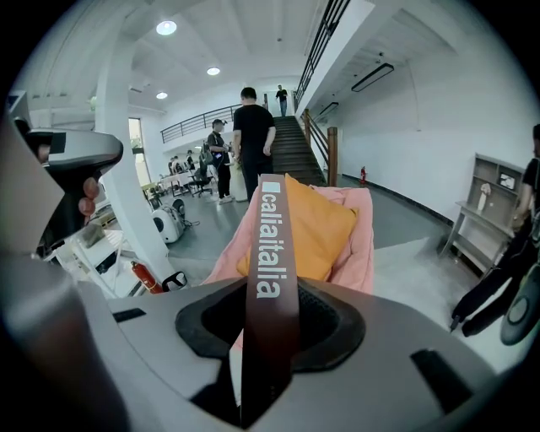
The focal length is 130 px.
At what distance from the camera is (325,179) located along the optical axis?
2.65 m

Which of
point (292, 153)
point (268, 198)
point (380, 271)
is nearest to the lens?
point (268, 198)

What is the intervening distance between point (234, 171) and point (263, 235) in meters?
2.41

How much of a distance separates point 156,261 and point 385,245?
2.19 metres

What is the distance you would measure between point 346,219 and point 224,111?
7.18 m

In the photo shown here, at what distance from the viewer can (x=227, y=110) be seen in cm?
494.9

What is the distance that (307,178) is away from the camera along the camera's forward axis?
2.81 m

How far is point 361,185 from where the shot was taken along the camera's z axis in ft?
9.42

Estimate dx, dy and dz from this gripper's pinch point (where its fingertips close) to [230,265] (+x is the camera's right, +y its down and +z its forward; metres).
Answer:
(-0.181, 0.181, 0.440)

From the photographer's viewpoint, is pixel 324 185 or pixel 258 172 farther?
pixel 324 185

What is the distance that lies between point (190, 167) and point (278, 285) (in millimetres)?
5157

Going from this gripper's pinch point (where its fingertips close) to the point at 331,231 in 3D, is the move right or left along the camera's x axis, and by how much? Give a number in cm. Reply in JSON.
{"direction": "right", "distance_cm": 24.2}

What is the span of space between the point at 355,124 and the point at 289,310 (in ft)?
14.59

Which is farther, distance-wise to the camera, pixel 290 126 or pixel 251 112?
pixel 290 126

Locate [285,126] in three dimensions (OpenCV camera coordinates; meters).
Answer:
(0.539, -3.443, 4.353)

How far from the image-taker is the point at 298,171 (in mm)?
2963

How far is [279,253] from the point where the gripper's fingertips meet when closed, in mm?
28

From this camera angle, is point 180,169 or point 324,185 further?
point 180,169

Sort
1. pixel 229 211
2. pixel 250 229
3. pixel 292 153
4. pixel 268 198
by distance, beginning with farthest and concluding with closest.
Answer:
pixel 292 153 → pixel 229 211 → pixel 250 229 → pixel 268 198

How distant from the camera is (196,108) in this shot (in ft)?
15.32

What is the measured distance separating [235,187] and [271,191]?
2.42 meters

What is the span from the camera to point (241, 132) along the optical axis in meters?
1.31

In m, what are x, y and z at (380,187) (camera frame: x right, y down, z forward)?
(2.552, -0.631, 2.430)

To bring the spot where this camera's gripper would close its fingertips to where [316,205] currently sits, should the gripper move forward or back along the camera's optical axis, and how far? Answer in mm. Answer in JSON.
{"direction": "forward", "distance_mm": 394}

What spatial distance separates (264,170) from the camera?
1.51 metres

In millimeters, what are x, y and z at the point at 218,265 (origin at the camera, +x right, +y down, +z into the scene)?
(-242, 230, 527)

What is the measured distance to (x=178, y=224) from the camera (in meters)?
1.36
